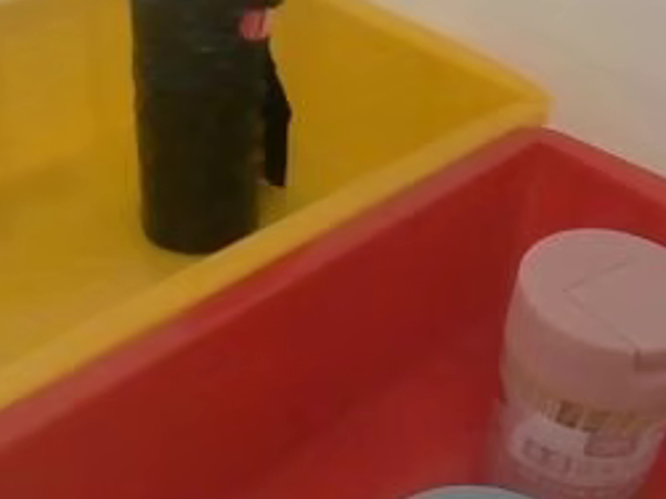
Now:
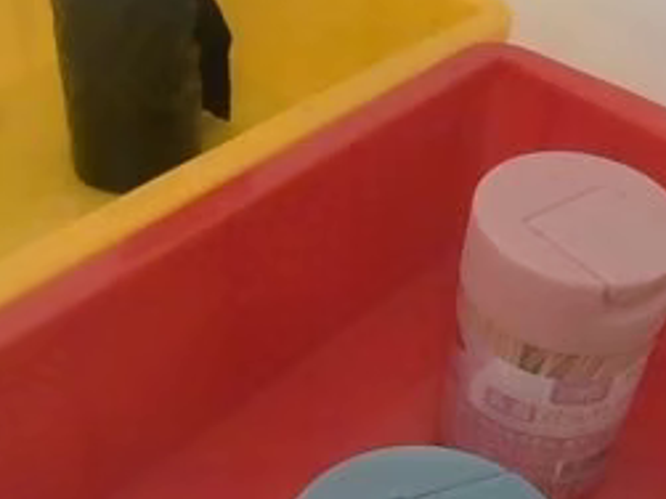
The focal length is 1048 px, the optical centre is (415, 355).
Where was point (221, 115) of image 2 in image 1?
[277, 183]
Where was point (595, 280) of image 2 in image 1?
[628, 345]
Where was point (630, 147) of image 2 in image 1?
[657, 225]
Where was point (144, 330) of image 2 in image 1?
[221, 379]
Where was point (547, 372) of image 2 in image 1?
[582, 427]
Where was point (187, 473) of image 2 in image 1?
out of view
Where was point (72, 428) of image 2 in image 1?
[154, 465]
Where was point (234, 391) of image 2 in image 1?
[293, 437]
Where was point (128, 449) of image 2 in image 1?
[199, 487]
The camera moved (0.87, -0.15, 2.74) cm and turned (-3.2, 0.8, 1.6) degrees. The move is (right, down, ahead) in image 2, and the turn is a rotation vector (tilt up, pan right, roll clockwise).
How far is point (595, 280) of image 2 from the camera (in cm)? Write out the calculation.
Match in image 1: (628, 345)
Lens distortion: small
Corrected for the turn = (628, 345) rotated by (3.2, -0.8, -1.6) degrees = (612, 281)
Disparity in x = 612 - 595 = 17 px
Pixels from centre = 612 - 415 = 197 px
Depth = (focal length × move right - pixels from centre × move ahead) / disparity = (1048 × 0.87 - 197 × 2.74) / 17 = (911.76 - 539.78) / 17 = 371.98 / 17 = 21.9 cm
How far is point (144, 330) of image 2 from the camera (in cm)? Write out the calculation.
Match in image 1: (221, 379)
Lens distortion: small
Corrected for the turn = (221, 379) rotated by (3.2, -0.8, -1.6) degrees = (206, 326)
Disparity in x = 206 - 144 = 62 px
Pixels from centre = 206 - 415 = -209 px
Depth = (focal length × move right - pixels from centre × move ahead) / disparity = (1048 × 0.87 - (-209) × 2.74) / 62 = (911.76 - (-572.66)) / 62 = 1484.42 / 62 = 23.9 cm
